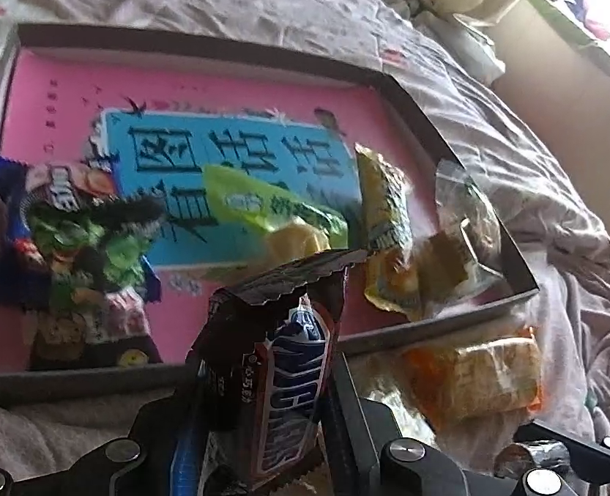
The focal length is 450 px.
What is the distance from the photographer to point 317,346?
0.298 ft

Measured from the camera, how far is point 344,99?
0.358 meters

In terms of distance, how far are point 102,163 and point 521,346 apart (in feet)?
0.778

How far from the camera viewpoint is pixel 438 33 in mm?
1393

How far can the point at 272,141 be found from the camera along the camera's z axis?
28.6 centimetres

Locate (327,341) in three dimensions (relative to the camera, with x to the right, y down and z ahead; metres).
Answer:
(0.005, 0.019, 0.093)

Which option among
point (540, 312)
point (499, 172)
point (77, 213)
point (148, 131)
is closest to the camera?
point (77, 213)

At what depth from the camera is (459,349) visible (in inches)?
8.39

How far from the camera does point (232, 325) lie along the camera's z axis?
85 mm

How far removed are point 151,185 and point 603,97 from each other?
1778 millimetres

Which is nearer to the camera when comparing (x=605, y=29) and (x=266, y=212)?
(x=266, y=212)

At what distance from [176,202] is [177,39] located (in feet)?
0.442

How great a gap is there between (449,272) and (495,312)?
45 mm

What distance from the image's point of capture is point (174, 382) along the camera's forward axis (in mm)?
152

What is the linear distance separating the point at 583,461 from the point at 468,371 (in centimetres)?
7.6

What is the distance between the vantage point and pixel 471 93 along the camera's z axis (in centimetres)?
55.9

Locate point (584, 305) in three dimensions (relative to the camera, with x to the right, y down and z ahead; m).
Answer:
(0.264, 0.053, 0.364)

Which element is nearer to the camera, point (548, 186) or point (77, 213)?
point (77, 213)

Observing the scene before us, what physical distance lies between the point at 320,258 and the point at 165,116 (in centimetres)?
20.1

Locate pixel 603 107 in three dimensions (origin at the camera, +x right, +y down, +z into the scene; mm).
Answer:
(1148, -529, 1396)

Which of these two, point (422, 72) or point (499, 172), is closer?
point (499, 172)

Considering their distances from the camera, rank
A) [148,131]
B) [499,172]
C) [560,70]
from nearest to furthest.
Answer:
[148,131] → [499,172] → [560,70]

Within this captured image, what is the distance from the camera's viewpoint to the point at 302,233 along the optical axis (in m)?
0.200
